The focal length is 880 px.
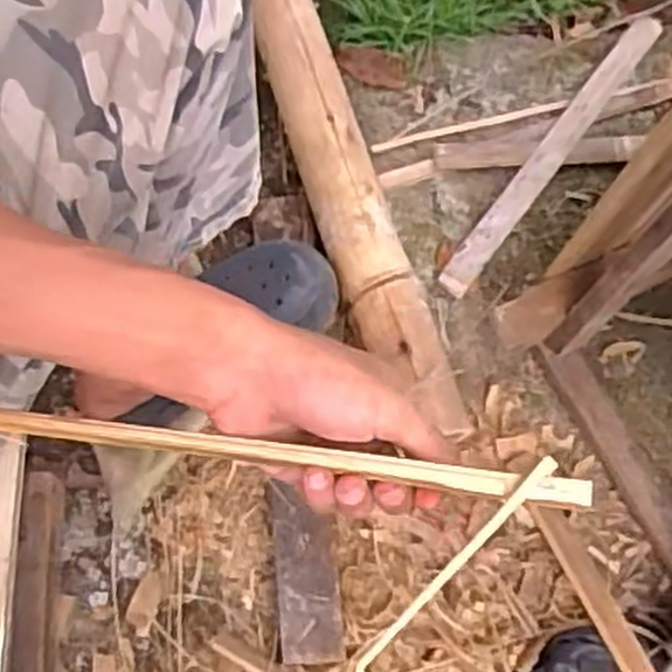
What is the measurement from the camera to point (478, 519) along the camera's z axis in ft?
2.719

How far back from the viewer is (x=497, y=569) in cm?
81.8

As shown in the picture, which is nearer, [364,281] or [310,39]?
[364,281]

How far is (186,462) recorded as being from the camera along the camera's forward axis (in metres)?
0.860

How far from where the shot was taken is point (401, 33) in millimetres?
994

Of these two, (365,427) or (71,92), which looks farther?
(71,92)

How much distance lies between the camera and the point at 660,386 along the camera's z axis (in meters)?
0.901

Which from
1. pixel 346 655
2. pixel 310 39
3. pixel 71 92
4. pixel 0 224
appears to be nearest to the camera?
pixel 0 224

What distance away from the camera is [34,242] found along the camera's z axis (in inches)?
15.56

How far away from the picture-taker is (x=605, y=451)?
867 mm

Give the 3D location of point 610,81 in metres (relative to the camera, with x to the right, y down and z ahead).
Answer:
(0.301, -0.280, 0.983)

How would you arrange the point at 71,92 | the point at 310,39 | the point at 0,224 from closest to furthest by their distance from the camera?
the point at 0,224 < the point at 71,92 < the point at 310,39

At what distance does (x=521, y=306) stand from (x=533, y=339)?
0.035m

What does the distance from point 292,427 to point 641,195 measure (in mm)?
411

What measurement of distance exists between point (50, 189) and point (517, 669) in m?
0.576

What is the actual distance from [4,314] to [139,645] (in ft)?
1.722

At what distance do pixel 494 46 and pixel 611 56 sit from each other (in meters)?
0.128

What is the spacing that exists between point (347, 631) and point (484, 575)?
5.33 inches

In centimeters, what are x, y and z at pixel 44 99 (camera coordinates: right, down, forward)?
(-15.5, -12.6, 46.3)

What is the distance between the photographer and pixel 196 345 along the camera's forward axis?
40.4cm

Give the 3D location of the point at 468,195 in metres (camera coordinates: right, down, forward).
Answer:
(0.140, -0.149, 0.942)

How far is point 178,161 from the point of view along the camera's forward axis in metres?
0.563

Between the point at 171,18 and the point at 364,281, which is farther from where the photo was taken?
the point at 364,281
